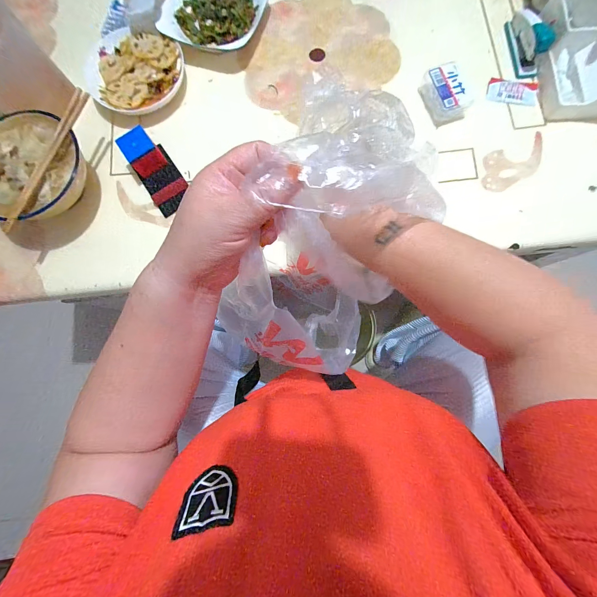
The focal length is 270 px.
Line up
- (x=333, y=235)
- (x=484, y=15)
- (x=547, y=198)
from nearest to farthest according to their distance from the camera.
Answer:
(x=333, y=235) < (x=547, y=198) < (x=484, y=15)

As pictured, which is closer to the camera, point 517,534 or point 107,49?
point 517,534

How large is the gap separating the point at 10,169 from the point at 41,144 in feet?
0.183

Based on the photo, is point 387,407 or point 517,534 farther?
point 387,407

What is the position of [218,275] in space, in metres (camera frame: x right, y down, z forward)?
(-0.064, -0.018, 0.216)

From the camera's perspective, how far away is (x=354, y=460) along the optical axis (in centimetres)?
21.7

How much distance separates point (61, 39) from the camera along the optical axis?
1.605ft

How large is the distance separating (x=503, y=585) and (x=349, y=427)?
128mm

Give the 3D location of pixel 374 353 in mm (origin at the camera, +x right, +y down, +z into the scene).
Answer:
(228, 164, 812)

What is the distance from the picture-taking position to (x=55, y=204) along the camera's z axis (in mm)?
397

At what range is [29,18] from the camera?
49.9 cm

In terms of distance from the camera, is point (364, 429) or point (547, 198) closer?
point (364, 429)

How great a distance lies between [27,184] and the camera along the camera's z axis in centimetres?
38.5

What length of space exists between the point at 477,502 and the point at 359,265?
216 mm

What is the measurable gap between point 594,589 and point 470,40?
0.724 m

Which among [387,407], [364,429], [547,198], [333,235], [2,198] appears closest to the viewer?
[364,429]

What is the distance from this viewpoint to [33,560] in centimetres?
18.1

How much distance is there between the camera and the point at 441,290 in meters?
0.253

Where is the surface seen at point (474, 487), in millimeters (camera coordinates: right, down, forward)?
(121, 131, 186)

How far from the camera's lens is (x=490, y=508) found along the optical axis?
0.569 feet

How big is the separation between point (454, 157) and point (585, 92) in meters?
0.212

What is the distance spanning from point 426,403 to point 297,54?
1.999 ft

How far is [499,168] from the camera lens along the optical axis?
44.2 cm
